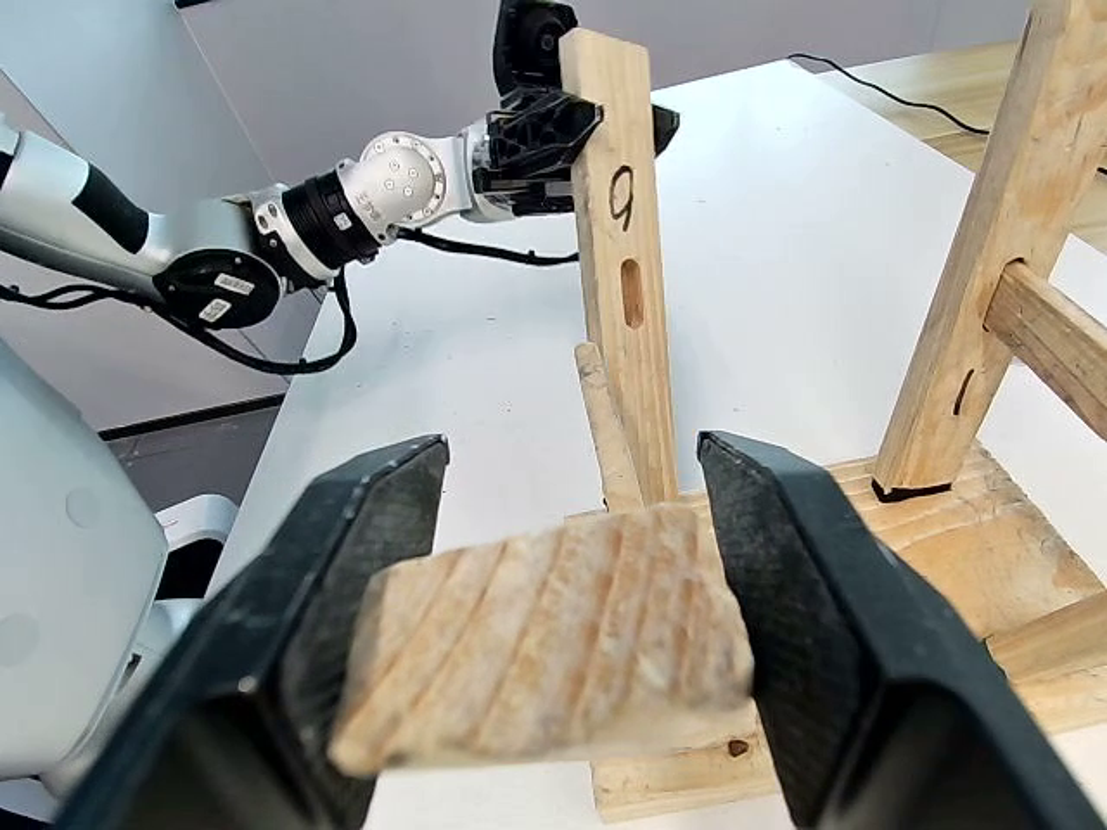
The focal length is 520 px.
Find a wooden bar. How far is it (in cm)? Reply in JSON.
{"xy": [1043, 154], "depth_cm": 16.7}
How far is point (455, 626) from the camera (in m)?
0.06
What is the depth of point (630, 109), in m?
0.23
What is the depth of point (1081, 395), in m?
0.17
